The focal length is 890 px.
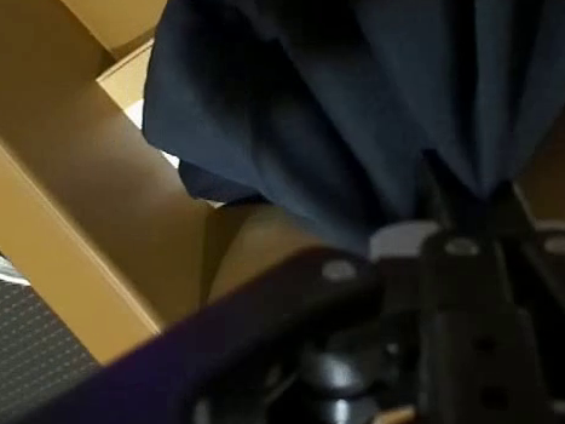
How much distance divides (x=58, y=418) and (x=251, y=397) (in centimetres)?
2.2

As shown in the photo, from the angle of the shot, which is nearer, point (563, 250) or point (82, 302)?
point (563, 250)

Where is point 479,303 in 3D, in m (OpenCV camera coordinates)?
(0.025, 0.012, 0.114)

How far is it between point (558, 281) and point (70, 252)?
0.893 m

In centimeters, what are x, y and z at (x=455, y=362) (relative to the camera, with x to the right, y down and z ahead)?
(1.9, 1.6, 9.6)

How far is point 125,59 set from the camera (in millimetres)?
1080

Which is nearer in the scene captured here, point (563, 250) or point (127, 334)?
point (563, 250)

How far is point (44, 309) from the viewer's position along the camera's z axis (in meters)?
1.986

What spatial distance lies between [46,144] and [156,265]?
18.6 centimetres

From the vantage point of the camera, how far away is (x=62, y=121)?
3.337ft

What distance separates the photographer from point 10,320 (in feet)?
6.661

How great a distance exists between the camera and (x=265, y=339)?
10.8 centimetres

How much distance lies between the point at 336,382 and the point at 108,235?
89.3cm

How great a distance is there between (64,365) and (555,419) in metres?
2.057

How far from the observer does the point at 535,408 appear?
89 millimetres

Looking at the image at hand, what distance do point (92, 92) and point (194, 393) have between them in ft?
3.375

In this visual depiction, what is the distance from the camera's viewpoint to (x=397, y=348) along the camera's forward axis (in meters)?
0.125

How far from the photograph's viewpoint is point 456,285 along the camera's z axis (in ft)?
0.395

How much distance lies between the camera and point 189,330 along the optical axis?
110mm

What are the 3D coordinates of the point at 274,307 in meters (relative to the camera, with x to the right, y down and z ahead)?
(-0.001, 0.012, 0.114)
